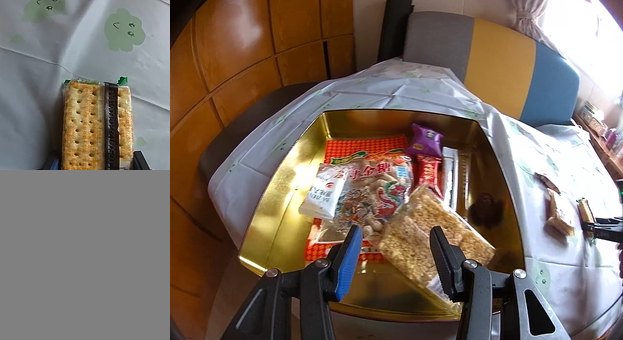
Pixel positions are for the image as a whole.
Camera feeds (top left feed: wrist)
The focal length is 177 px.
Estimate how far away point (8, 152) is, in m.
0.113
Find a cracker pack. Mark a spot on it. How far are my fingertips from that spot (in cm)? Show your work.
Where the fingertips would meet: pixel (97, 156), depth ~ 12.9 cm
Cracker pack: pixel (97, 145), depth ~ 10.8 cm
Forward = object depth - fingertip depth = 10.8 - 12.9 = -2.1 cm
Right of the fingertips ~ 0.0 cm
Down from the fingertips ~ -1.3 cm
Straight-line distance = sqrt(forward**2 + right**2 + down**2) = sqrt((-2.1)**2 + 0.0**2 + (-1.3)**2) = 2.5 cm
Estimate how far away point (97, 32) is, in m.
0.165
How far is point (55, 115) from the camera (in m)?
0.130
